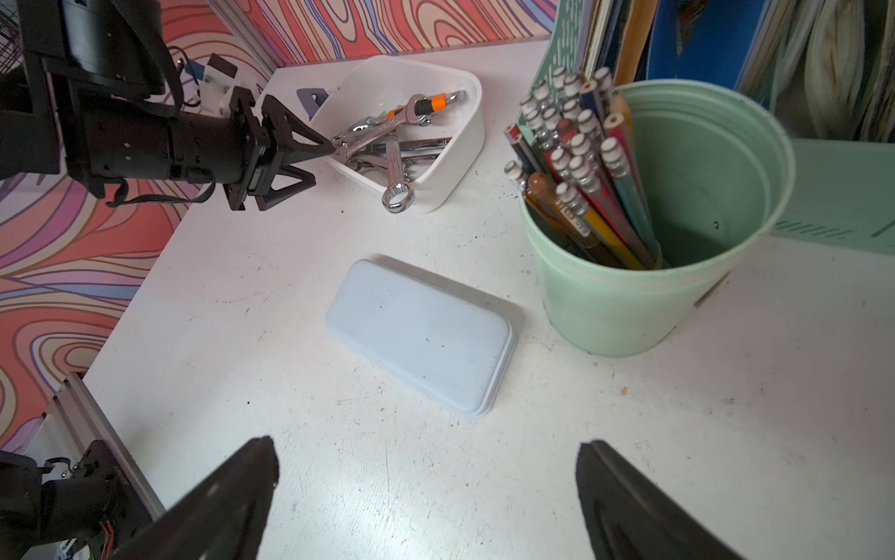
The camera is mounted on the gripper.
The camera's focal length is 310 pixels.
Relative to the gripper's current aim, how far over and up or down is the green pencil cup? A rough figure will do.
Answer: 145 millimetres to the right and 71 millimetres up
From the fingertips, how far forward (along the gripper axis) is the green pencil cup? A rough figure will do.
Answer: 114 millimetres
